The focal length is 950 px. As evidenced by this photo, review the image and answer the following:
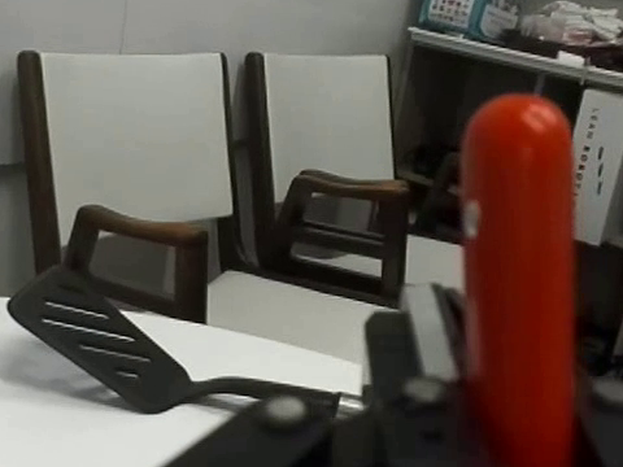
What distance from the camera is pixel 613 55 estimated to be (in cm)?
230.2

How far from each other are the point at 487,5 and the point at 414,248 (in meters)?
0.688

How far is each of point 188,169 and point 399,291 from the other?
1.536ft

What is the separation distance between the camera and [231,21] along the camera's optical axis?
6.635ft

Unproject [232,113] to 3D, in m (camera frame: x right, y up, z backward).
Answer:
(-0.176, 0.267, -2.114)

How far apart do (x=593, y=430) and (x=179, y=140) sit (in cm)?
173.2

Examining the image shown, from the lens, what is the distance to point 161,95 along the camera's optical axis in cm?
177.1

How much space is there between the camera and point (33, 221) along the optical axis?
1563 millimetres

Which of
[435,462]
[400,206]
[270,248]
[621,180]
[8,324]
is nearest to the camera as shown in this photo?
[435,462]

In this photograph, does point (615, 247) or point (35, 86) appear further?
point (615, 247)

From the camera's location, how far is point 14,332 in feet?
2.029

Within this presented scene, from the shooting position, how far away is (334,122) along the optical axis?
2272 mm

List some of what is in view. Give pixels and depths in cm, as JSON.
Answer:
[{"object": "spoon", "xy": [521, 293], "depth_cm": 11.7}]

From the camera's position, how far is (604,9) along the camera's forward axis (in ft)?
8.013

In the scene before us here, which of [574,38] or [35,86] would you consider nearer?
[35,86]

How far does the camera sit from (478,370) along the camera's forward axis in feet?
0.401

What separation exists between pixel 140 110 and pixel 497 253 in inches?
65.47

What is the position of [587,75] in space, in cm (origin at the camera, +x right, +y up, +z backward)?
(63.9, 36.7, -224.8)
